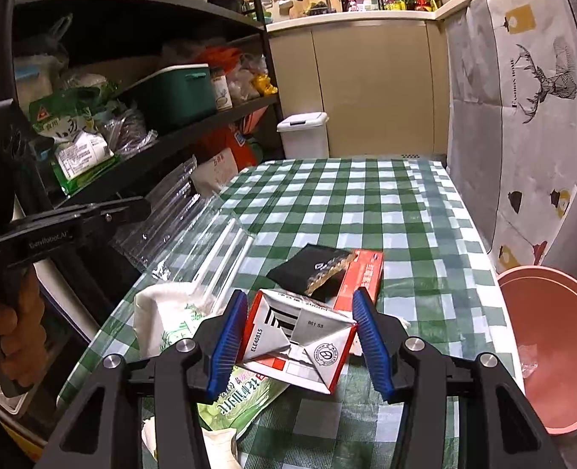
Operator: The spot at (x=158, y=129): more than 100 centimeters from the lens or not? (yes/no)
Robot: No.
